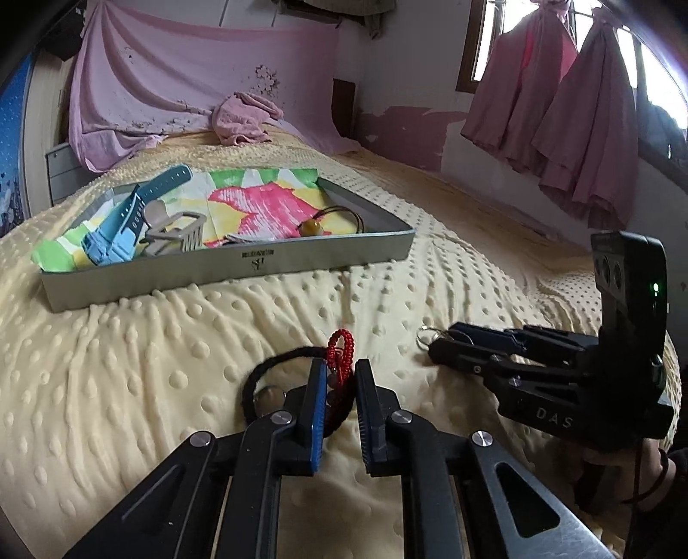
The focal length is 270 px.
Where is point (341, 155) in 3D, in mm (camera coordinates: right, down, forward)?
(7, -787, 1297)

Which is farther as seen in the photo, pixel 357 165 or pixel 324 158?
pixel 357 165

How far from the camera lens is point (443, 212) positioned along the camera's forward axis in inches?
27.72

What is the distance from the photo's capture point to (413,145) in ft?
4.105

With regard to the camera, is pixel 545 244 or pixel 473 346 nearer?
pixel 473 346

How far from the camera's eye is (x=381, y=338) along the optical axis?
167 mm

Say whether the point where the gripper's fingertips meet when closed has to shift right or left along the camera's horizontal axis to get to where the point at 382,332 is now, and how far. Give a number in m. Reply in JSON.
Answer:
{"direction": "right", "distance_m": 0.028}

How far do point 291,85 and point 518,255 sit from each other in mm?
1605

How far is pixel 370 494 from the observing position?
0.299 ft

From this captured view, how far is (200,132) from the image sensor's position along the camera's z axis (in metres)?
0.929

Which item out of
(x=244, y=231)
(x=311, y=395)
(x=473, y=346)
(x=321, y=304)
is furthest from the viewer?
(x=244, y=231)

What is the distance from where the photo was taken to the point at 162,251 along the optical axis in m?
0.165

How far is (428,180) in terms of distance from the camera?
0.993m

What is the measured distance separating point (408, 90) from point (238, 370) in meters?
1.667

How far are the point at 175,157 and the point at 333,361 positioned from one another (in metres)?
0.842

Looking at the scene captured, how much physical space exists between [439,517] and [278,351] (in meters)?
0.123

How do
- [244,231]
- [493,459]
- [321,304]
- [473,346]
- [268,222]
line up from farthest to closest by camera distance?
[268,222]
[244,231]
[321,304]
[473,346]
[493,459]

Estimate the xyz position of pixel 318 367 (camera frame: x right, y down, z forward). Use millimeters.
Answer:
(-9, 29, 110)

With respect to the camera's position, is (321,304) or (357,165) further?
(357,165)

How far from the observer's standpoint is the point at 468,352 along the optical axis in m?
0.150

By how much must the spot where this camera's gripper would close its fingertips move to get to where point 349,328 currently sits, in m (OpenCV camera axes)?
(0.006, -0.017, 0.035)

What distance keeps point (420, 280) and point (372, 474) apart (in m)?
0.192

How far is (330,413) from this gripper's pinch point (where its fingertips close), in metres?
0.024

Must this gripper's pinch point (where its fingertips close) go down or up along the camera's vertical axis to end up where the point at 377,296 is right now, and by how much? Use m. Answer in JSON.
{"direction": "up", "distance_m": 0.038}

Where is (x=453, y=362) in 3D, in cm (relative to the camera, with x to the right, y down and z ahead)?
(7.3, 4.0, 15.6)

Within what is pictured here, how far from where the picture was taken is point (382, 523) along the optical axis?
0.079 metres

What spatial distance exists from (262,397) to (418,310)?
0.133 meters
